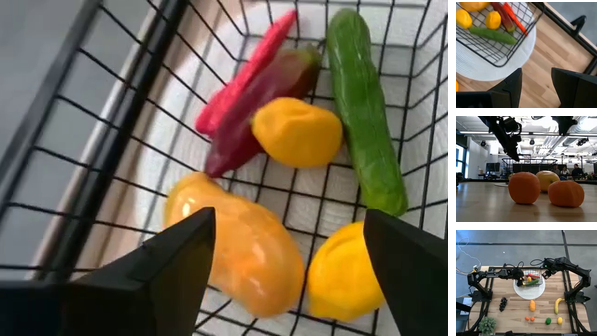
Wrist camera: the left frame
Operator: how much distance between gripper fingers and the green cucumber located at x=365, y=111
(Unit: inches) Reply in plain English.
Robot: The distance from the fingertips to the green cucumber located at x=365, y=111 is 5.2 inches.
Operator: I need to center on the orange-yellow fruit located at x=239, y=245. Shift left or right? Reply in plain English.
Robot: In this image, the orange-yellow fruit located at x=239, y=245 sits on the gripper's left.
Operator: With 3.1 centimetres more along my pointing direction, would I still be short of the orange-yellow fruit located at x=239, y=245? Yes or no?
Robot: Yes
